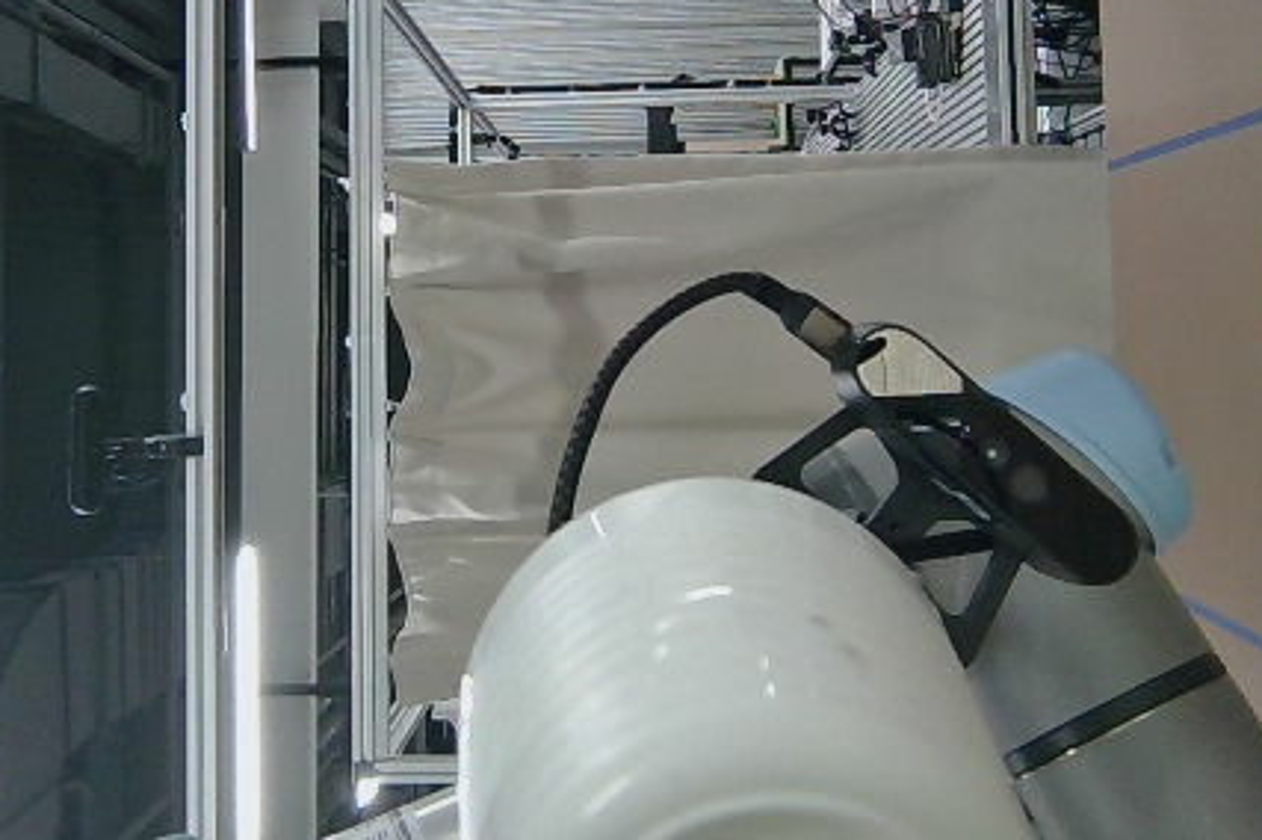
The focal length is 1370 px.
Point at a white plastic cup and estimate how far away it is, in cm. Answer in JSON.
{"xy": [725, 737], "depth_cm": 17.9}
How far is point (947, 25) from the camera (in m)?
2.131
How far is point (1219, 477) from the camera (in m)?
1.117
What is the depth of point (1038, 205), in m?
1.920
